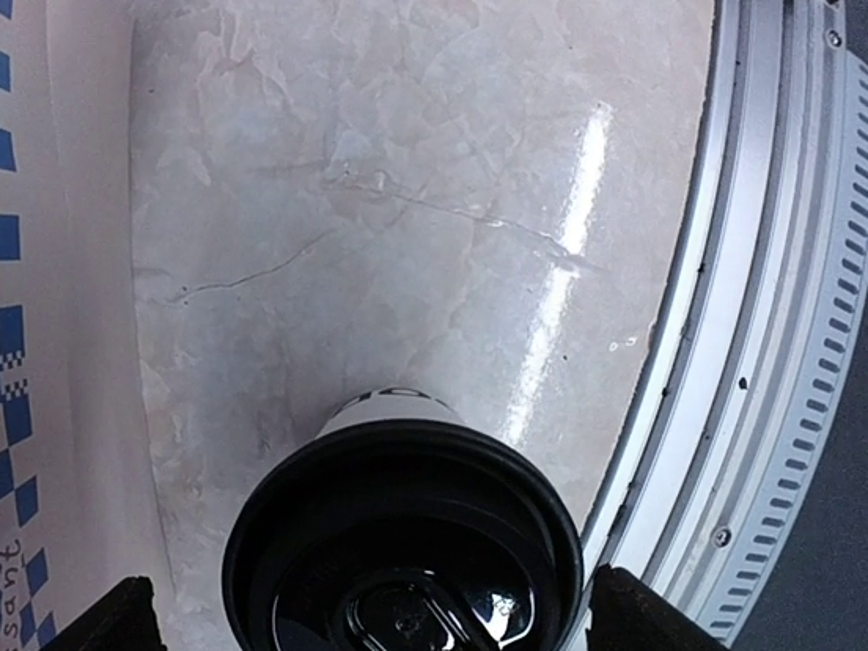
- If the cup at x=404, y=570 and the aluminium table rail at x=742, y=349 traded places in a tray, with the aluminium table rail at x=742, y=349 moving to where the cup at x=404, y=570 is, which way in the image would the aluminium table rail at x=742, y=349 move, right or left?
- left
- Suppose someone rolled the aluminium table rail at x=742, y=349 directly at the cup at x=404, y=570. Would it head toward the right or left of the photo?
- left
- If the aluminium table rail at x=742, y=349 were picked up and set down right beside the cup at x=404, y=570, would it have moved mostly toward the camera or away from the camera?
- toward the camera
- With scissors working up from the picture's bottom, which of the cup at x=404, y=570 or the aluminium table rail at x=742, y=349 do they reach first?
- the cup
